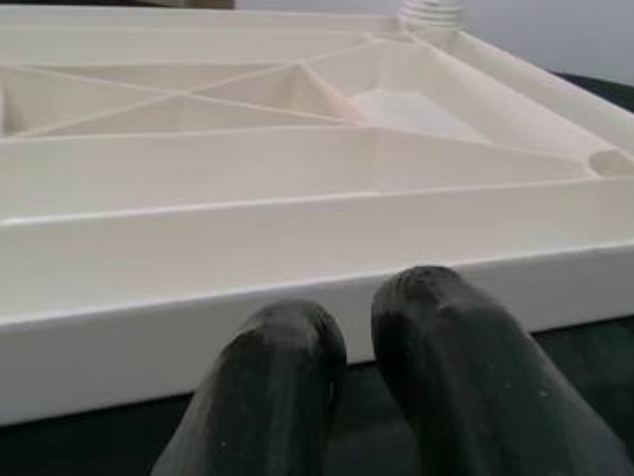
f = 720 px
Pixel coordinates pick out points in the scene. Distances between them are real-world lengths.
1. Between point <492, 112> and point <430, 356>, what's the distance? Roughly is fine. Write numbers in words.
thirty centimetres
2. Tell me the distance from the viewpoint to point <599, 459>. Roughly is fine. Write numbers in words.
six centimetres
3. Point <633, 130> and point <473, 372>: which one is nearer to the camera?
point <473, 372>
4. Give the depth of point <492, 112> relative to the camera. Roughly is fine. Write numbers in words.
thirty-six centimetres
5. For this image, determine the depth of point <430, 356>. Roughly is fine. Write numbers in words.
eight centimetres
6. Which one's nearer, point <0, 464> or point <489, 309>?
point <489, 309>
